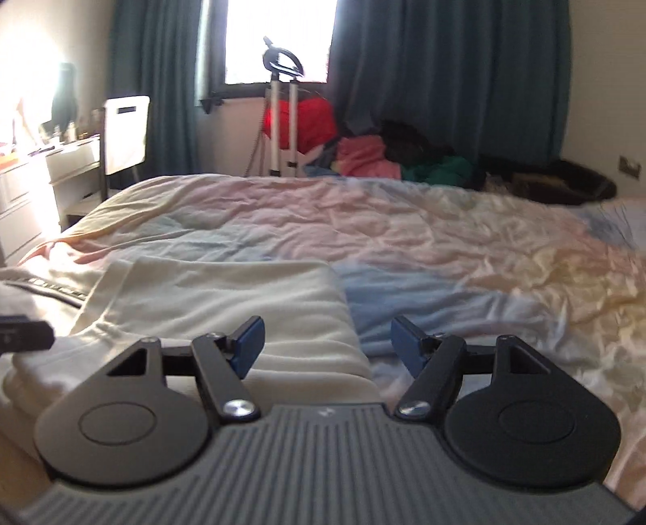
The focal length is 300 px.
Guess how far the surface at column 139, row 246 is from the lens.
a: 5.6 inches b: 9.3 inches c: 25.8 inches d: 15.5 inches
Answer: d
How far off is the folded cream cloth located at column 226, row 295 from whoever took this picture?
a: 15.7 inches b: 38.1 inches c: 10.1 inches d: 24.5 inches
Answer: c
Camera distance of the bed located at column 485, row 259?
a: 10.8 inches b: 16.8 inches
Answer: b
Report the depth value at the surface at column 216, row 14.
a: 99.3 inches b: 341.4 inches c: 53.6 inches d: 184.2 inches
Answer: c
